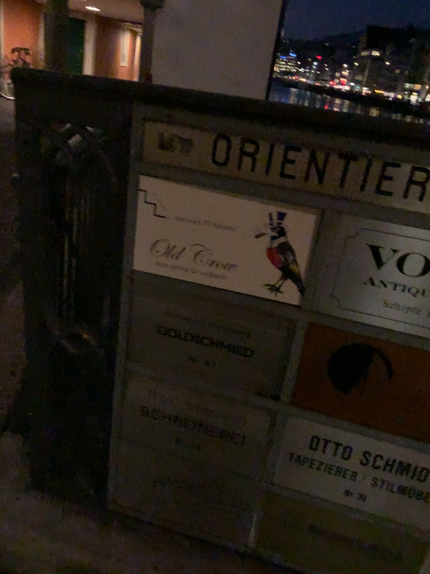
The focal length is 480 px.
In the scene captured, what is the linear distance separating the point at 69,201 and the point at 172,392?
989 mm

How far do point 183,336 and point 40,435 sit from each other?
0.58 metres

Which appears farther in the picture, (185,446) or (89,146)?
(185,446)

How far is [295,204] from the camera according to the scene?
2.58 feet

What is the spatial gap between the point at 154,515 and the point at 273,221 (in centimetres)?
77

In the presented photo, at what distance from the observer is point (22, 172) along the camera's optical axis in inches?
36.7

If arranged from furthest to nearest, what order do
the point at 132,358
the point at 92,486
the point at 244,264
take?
the point at 92,486 > the point at 132,358 > the point at 244,264

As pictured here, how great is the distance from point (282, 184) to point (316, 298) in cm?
21

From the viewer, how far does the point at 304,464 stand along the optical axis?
958 mm

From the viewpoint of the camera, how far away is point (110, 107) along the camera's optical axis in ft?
2.74

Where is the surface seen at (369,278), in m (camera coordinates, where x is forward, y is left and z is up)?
(0.79, -0.26, 0.00)

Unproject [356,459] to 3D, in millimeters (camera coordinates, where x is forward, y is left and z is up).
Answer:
(922, -275, -347)

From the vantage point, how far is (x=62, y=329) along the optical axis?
1090 mm

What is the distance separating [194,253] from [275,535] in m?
0.66

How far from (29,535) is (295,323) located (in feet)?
2.78

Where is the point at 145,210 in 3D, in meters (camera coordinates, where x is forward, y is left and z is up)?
(0.86, 0.12, 0.13)

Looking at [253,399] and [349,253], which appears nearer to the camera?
[349,253]

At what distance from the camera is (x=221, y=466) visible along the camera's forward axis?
102 centimetres

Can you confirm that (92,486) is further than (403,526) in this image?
Yes

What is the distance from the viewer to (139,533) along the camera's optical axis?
115 centimetres

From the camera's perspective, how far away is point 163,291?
909 millimetres

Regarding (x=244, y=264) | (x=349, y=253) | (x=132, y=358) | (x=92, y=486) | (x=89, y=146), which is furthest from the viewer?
(x=92, y=486)

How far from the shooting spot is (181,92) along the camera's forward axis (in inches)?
30.6
